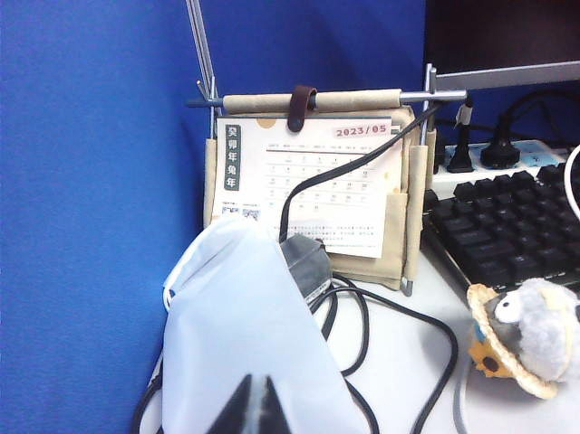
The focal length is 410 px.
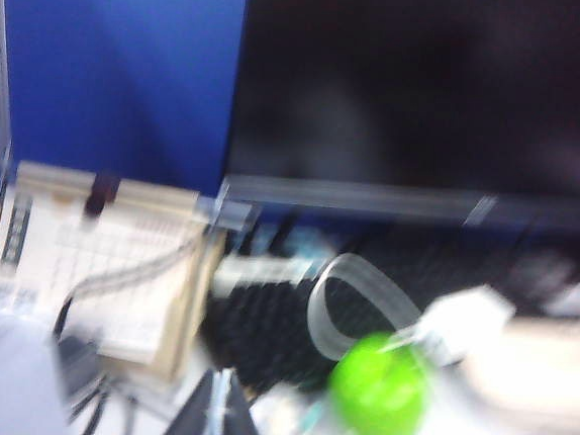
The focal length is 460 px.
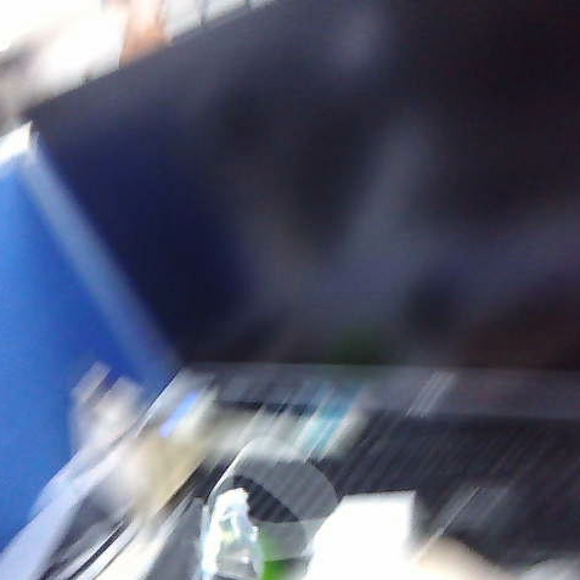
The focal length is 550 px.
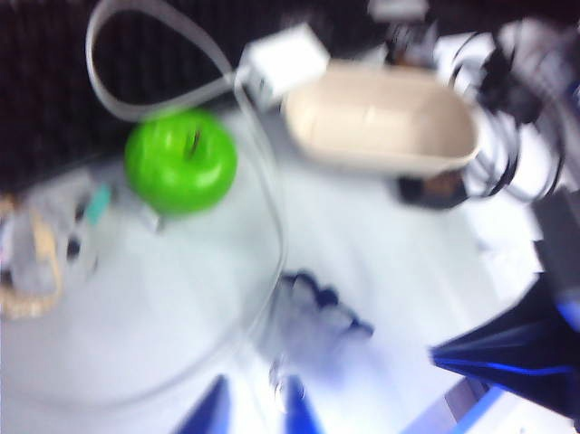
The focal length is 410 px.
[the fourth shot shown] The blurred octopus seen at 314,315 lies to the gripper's right.
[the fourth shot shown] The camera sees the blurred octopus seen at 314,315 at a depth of 362 mm.
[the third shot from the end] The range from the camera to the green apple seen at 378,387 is 363 mm.
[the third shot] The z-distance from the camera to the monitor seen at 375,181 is 384 mm.
